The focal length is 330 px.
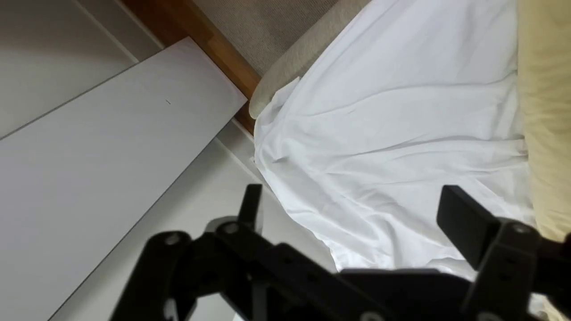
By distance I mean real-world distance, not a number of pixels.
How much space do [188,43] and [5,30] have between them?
551mm

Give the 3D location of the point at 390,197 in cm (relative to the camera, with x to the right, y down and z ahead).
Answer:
(20.2, 6.9, 64.0)

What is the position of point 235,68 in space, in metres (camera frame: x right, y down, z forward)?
(-0.210, -0.379, 1.323)

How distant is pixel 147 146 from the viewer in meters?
0.965

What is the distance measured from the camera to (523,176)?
0.537m

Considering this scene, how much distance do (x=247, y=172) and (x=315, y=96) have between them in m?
0.826

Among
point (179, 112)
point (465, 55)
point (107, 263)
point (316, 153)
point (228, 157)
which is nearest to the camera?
point (465, 55)

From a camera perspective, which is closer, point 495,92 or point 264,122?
point 495,92

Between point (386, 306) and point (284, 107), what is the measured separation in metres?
0.547

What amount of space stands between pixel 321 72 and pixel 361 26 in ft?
0.310

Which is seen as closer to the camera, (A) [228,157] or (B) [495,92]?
(B) [495,92]

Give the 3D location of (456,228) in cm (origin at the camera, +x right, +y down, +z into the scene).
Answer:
(7.4, 2.9, 14.3)

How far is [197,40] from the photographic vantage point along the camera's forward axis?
4.262ft

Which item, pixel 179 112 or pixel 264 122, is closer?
pixel 264 122

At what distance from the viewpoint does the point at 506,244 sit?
3.99 inches

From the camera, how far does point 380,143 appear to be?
59.6 centimetres

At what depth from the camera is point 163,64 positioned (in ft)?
3.742

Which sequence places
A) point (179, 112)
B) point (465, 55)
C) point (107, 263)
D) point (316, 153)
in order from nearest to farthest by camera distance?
point (465, 55) → point (316, 153) → point (107, 263) → point (179, 112)

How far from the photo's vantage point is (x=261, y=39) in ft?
4.015

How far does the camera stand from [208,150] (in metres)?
1.258

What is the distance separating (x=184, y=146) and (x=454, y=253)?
81.6cm

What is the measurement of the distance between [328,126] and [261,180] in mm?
838

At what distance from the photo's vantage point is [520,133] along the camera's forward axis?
51.1 centimetres
